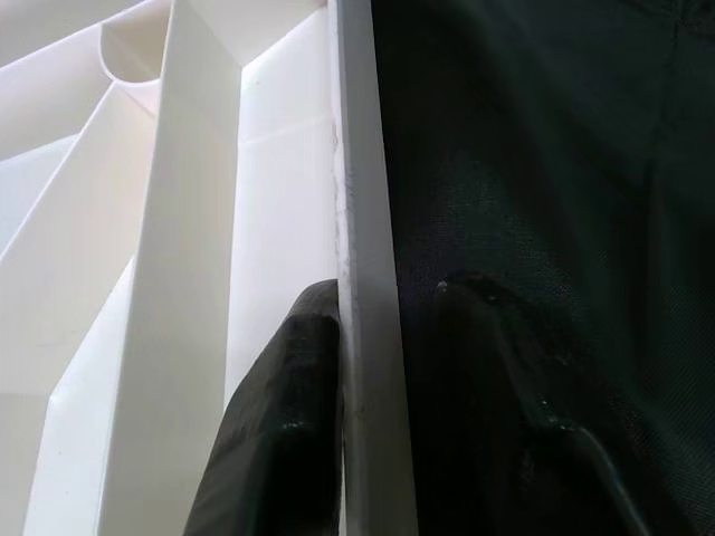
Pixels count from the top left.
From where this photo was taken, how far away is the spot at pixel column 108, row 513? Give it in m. It's roughly 0.087m from the lens.
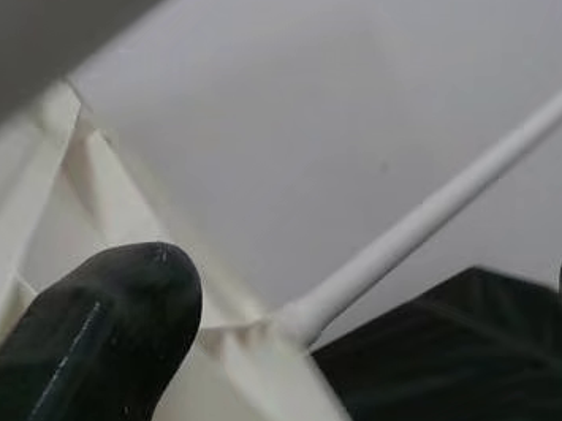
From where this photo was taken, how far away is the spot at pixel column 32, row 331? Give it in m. It's roughly 0.071m from the lens.
